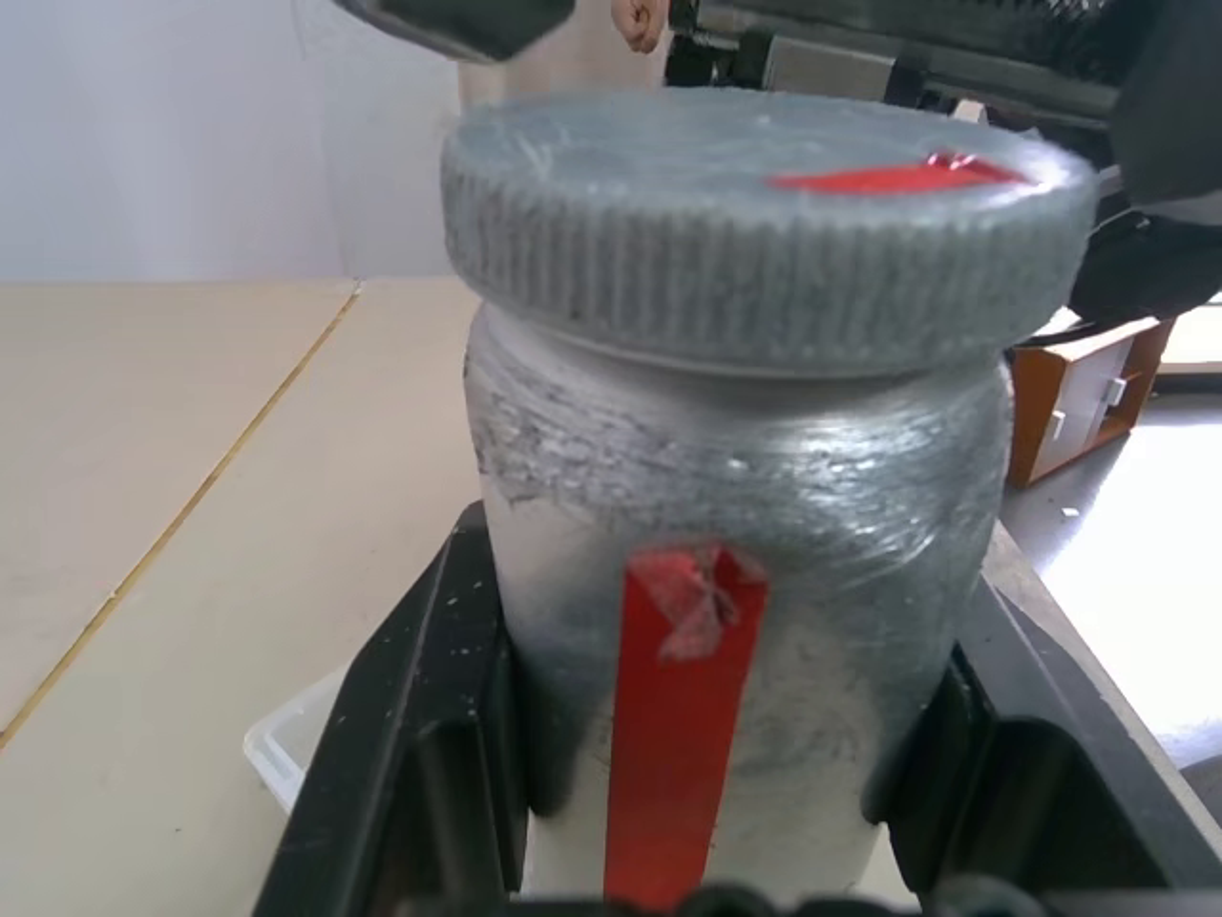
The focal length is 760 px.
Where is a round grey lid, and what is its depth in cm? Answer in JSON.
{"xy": [701, 228], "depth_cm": 4.9}
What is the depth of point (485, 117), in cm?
6.5
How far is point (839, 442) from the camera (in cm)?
5.2
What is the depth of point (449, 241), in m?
0.057
